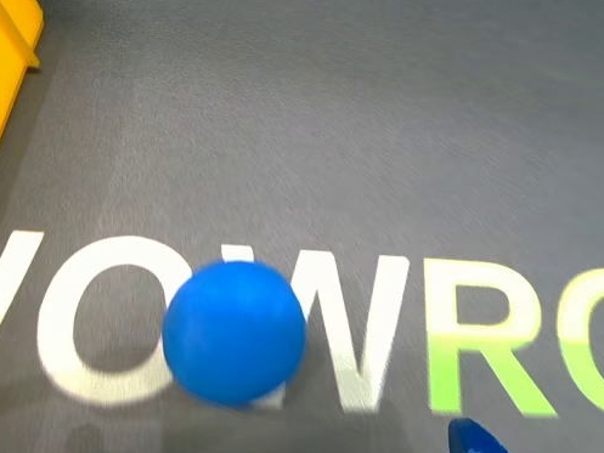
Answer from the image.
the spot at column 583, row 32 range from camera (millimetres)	175
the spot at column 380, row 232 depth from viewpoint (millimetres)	137
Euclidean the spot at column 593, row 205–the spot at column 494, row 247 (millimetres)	43
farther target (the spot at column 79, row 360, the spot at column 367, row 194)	spot at column 367, row 194
